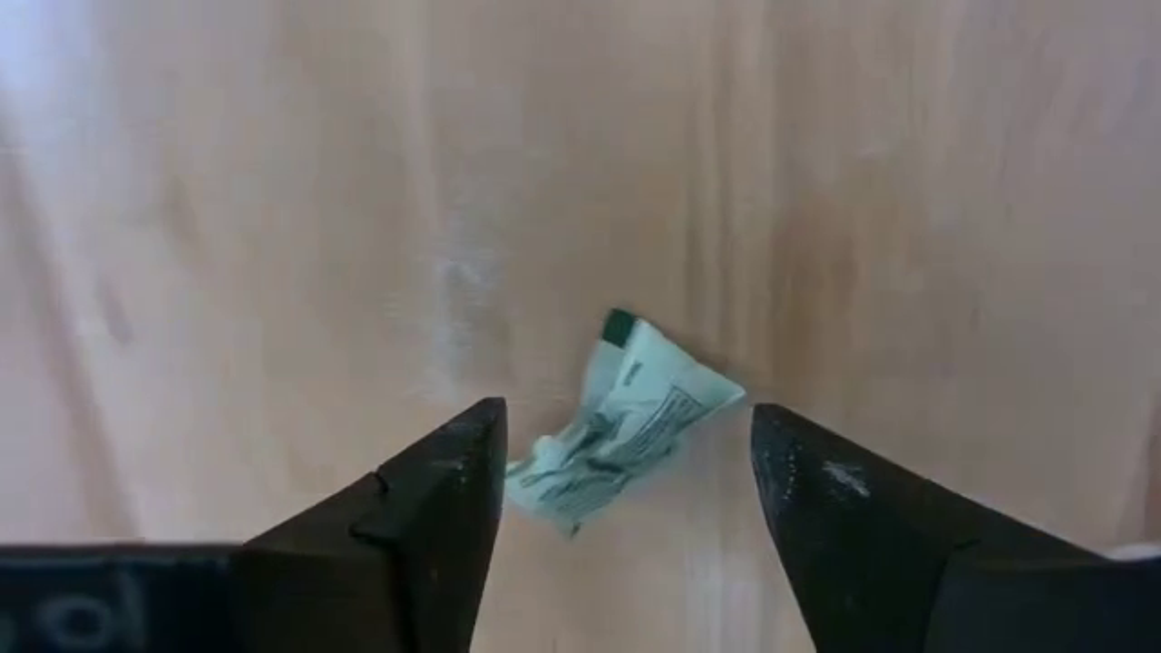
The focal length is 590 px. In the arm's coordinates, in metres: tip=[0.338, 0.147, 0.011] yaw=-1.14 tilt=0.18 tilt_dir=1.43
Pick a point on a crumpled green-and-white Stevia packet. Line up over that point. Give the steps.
Crumpled green-and-white Stevia packet: at (621, 432)
Where the gripper would land: (643, 408)
Offset right in the image ≈ -0.004 m
Offset up in the image ≈ -0.007 m
Image right, in the arm's axes = (cos(yaw), sin(yaw)) = (cos(-1.14), sin(-1.14)) = (0.418, -0.909)
Image up, in the arm's axes = (-sin(yaw), cos(yaw)) = (0.909, 0.418)
Move = offset right * image right + offset up * image up = -0.004 * (0.418, -0.909) + (-0.007) * (0.909, 0.418) = (-0.008, 0.001) m
New position = tip + move = (0.338, 0.147) + (-0.008, 0.001) = (0.330, 0.148) m
Distance to move = sqrt((-0.008)^2 + 0.001^2) = 0.008 m
Lined up before the move (within 0.02 m)? 0.008 < 0.02, so yes
